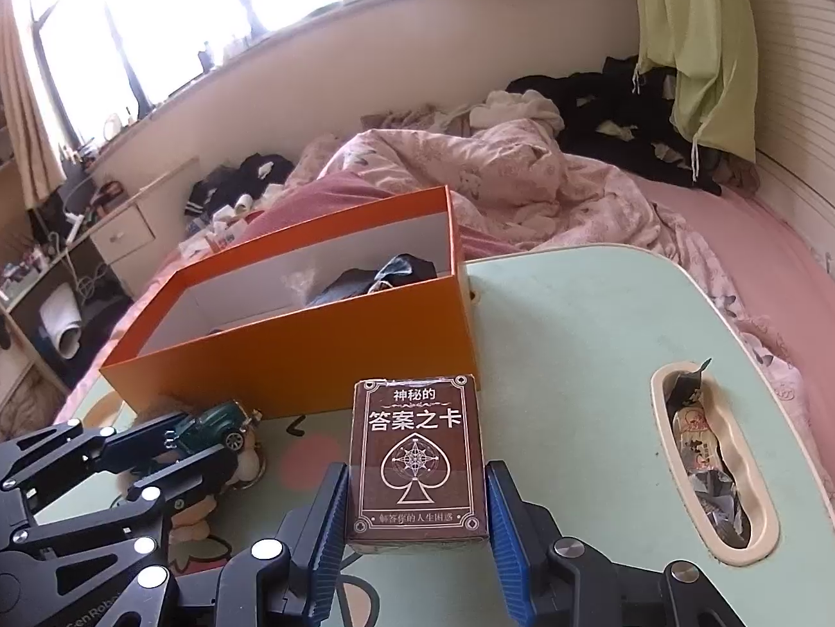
> Give your best guess for how wide the brown card pack at pixel <417, 458> is. Tell me briefly.
Roughly 37 mm.
> how far away is the orange box at pixel <239, 295> from the brown card pack at pixel <417, 458>
Tell me briefly.
That's roughly 260 mm.
